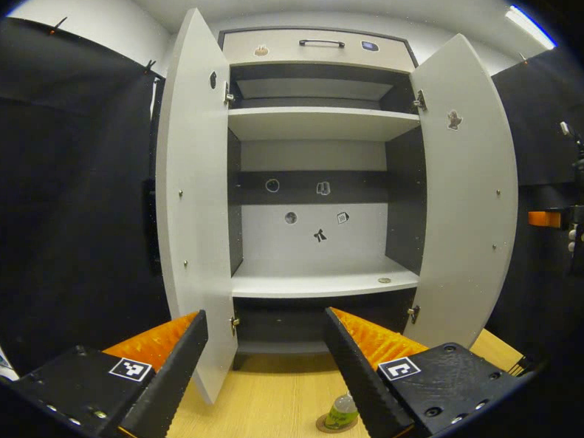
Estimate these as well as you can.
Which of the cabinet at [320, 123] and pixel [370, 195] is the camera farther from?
pixel [370, 195]
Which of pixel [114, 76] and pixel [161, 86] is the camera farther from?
pixel [161, 86]
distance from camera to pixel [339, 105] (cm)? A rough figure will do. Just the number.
66
